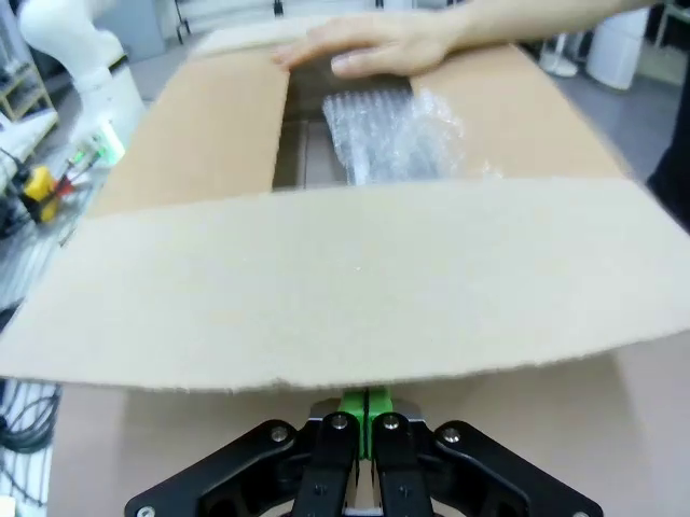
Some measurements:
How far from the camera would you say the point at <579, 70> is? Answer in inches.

100.5

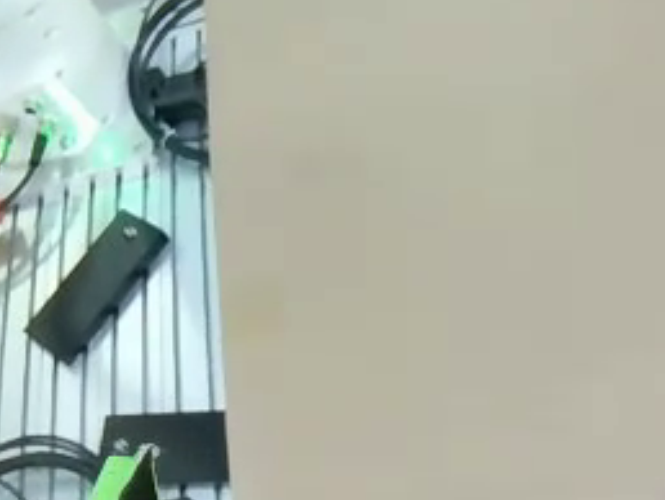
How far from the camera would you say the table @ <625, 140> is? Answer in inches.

23.4

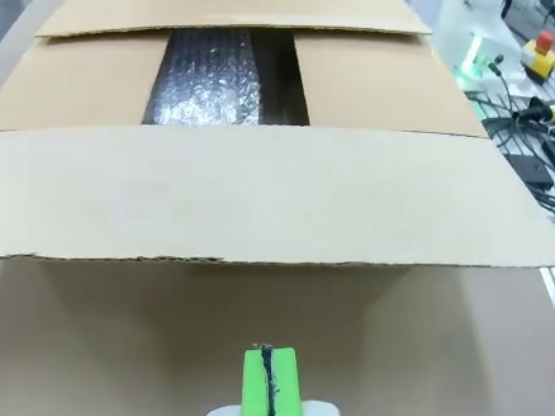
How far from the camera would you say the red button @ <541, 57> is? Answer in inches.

32.6

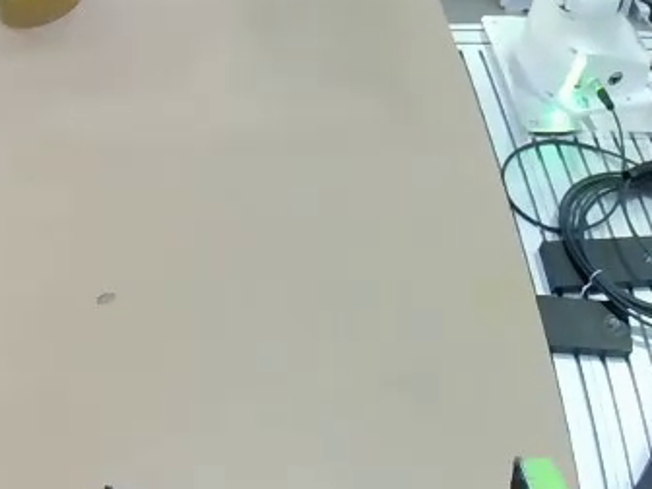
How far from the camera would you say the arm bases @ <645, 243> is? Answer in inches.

30.6

